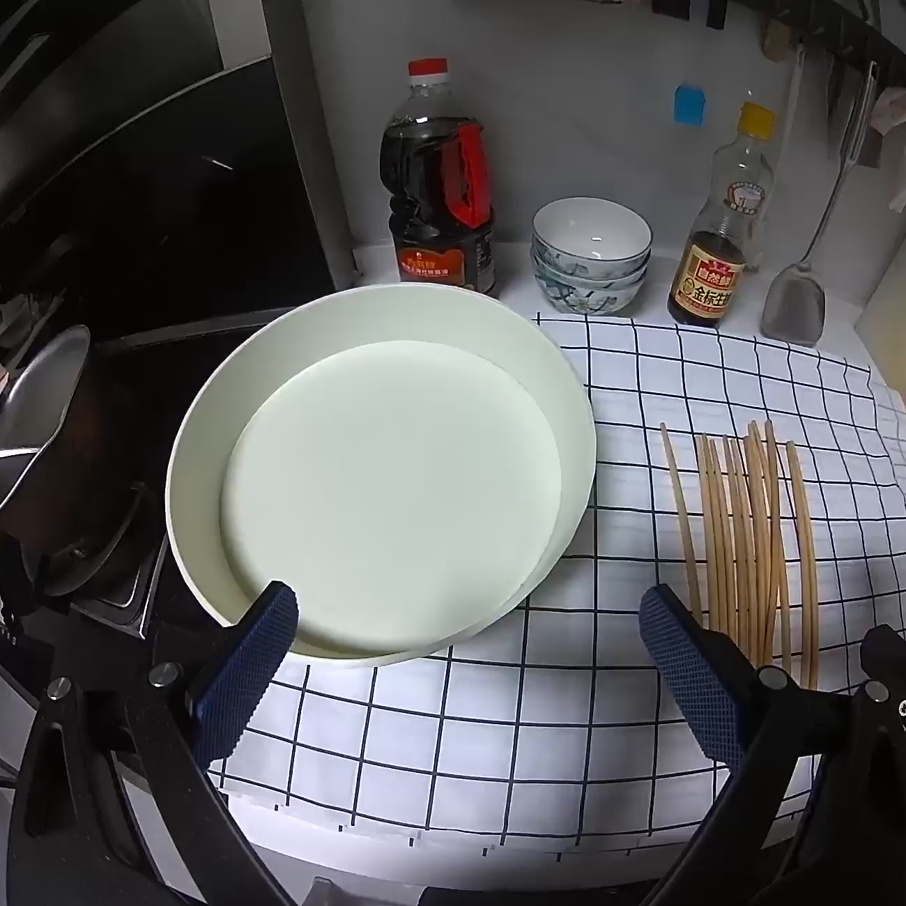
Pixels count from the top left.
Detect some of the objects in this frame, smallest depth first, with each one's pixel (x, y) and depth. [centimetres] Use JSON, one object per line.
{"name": "wooden chopstick", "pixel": [808, 563], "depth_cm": 26.8}
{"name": "wooden chopstick", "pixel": [776, 558], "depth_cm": 27.0}
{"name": "large dark sauce bottle", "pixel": [433, 166], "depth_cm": 28.7}
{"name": "wooden chopstick", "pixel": [738, 503], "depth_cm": 30.1}
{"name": "yellow-capped sauce bottle", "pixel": [712, 263], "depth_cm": 33.3}
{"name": "metal ladle", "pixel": [794, 313], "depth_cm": 35.2}
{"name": "patterned ceramic bowl", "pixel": [586, 238], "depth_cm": 35.5}
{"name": "patterned ceramic bowl", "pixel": [568, 295], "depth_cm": 37.2}

